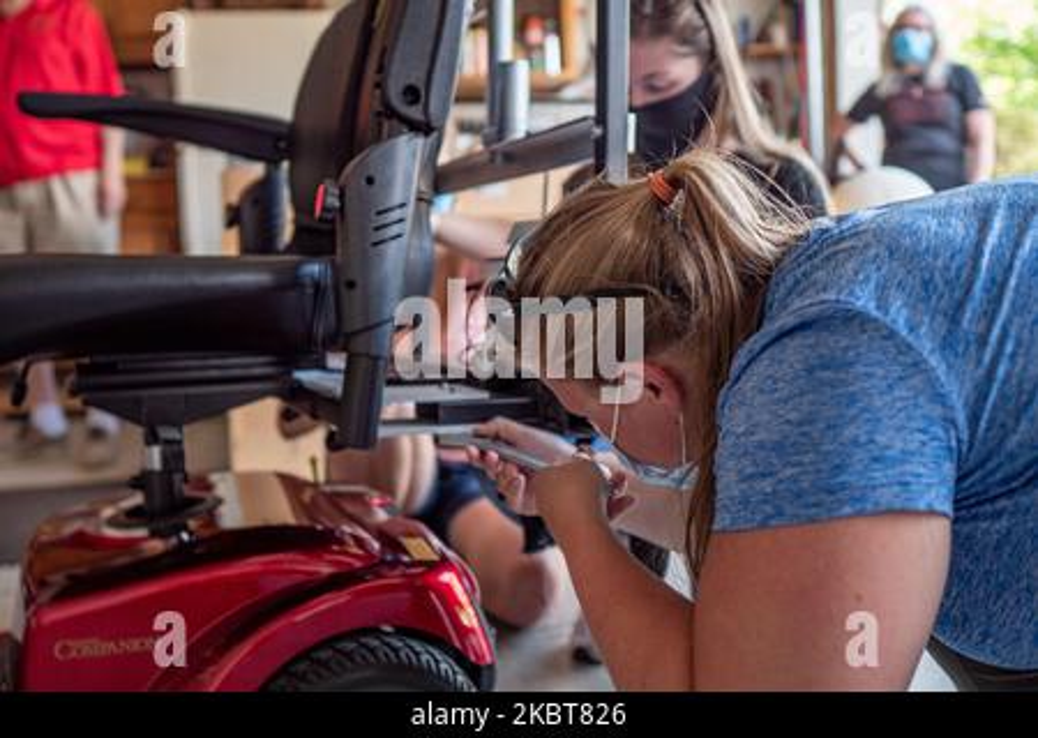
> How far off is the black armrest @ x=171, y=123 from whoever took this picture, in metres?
2.00 meters
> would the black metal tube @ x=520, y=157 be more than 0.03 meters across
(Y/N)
Y
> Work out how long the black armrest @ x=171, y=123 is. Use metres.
0.34 meters
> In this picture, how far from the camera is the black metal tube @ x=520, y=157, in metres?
1.86 meters
